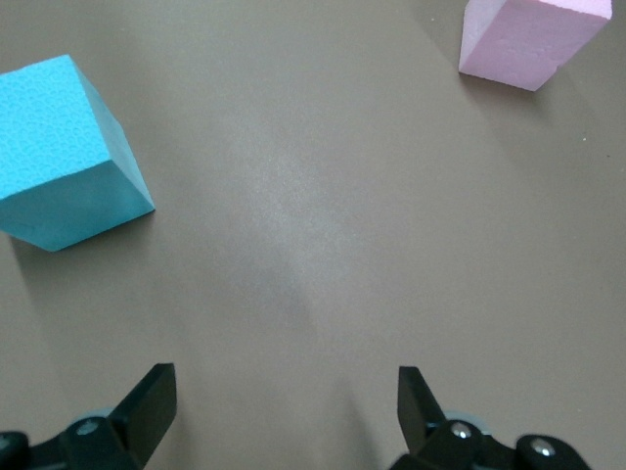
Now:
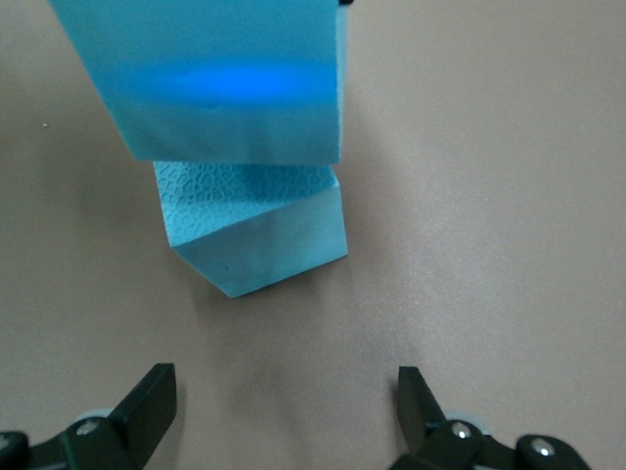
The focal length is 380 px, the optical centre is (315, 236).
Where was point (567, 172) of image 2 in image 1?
[333, 138]
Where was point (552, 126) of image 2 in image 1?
[326, 100]
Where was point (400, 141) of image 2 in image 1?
[204, 111]
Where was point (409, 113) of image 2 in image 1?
[213, 85]
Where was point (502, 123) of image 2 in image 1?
[288, 97]
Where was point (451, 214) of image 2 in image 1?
[242, 174]
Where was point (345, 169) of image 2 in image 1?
[155, 136]
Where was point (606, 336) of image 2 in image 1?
[343, 259]
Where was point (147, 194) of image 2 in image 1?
out of view
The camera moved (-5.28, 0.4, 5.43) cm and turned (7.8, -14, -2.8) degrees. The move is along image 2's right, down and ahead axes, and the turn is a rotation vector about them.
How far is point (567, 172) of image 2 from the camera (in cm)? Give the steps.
In image 1: (333, 138)
Lens distortion: small
With the camera's turn undone = (333, 138) rotated by (-7.8, 14, 2.8) degrees = (431, 192)
Shift in x = 431 - 567 = -136 px
Pixels from centre = 431 - 315 = 116 px
Depth = (focal length * move right - pixels from centre * move ahead) / shift = (380 * (-5.28) - 116 * 5.43) / (-136) = (-2006.4 - 629.88) / (-136) = -2636.28 / (-136) = 19.4 cm
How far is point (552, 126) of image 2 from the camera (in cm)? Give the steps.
In image 1: (326, 100)
Lens distortion: small
With the camera's turn undone = (326, 100) rotated by (-7.8, 14, 2.8) degrees = (425, 155)
Shift in x = 425 - 552 = -127 px
Pixels from centre = 425 - 315 = 110 px
Depth = (focal length * move right - pixels from centre * move ahead) / shift = (380 * (-5.28) - 110 * 5.43) / (-127) = (-2006.4 - 597.3) / (-127) = -2603.7 / (-127) = 20.5 cm
